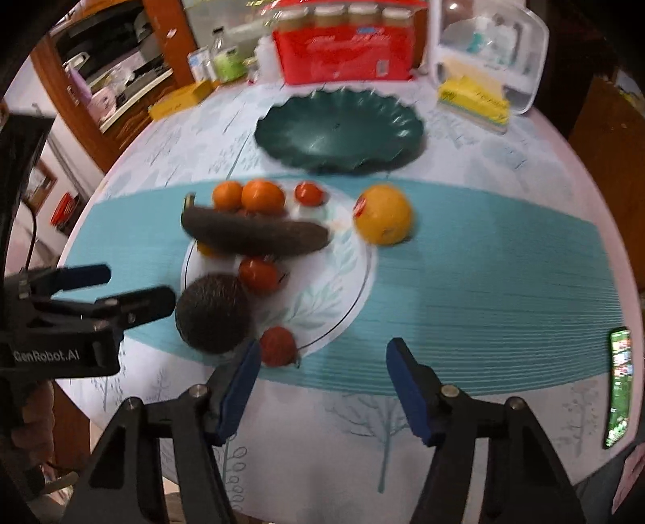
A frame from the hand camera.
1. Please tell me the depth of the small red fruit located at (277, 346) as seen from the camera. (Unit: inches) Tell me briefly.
Around 6.9 inches.
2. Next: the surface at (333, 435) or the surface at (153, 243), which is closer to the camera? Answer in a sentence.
The surface at (333, 435) is closest.
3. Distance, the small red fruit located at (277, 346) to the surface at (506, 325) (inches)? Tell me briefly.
Roughly 8.0 inches.
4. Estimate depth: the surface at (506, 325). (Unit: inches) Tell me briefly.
Approximately 7.0 inches.
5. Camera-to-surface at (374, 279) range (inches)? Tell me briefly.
About 8.5 inches.
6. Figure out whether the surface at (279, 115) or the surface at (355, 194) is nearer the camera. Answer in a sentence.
The surface at (355, 194) is the nearer one.
